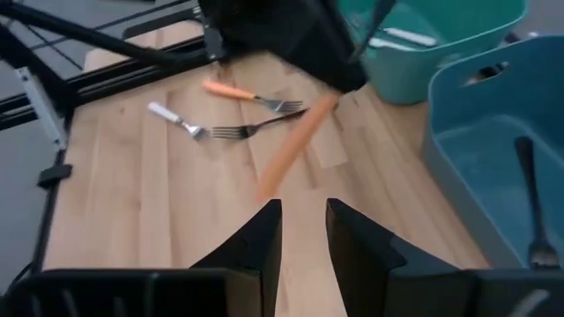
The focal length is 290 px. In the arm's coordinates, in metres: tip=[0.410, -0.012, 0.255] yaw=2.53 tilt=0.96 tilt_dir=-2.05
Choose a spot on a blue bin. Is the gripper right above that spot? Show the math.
Blue bin: at (480, 123)
Where the gripper would land: (331, 302)
Error right in the picture ~ 0.231 m
Error up in the picture ~ 0.219 m
Picture right, in the arm's axes = (cos(yaw), sin(yaw)) = (cos(2.53), sin(2.53)) = (-0.819, 0.574)
Picture up, in the arm's axes = (-sin(yaw), cos(yaw)) = (-0.574, -0.819)
Move = error right * picture right + error up * picture up = 0.231 * (-0.819, 0.574) + 0.219 * (-0.574, -0.819) = (-0.315, -0.047) m
Goal = tip + move = (0.410, -0.012) + (-0.315, -0.047) = (0.095, -0.059) m
Distance to move = sqrt((-0.315)**2 + (-0.047)**2) = 0.318 m
Lined up (within 0.02 m)? 0.318 >= 0.02, so no
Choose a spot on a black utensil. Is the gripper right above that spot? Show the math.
Black utensil: at (535, 211)
Where the gripper would land: (331, 302)
Error right in the picture ~ 0.244 m
Error up in the picture ~ 0.088 m
Picture right, in the arm's axes = (cos(yaw), sin(yaw)) = (cos(2.53), sin(2.53)) = (-0.819, 0.574)
Picture up, in the arm's axes = (-sin(yaw), cos(yaw)) = (-0.574, -0.819)
Move = error right * picture right + error up * picture up = 0.244 * (-0.819, 0.574) + 0.088 * (-0.574, -0.819) = (-0.250, 0.068) m
Goal = tip + move = (0.410, -0.012) + (-0.250, 0.068) = (0.160, 0.056) m
Distance to move = sqrt((-0.250)**2 + 0.068**2) = 0.259 m
Lined up (within 0.02 m)? 0.259 >= 0.02, so no
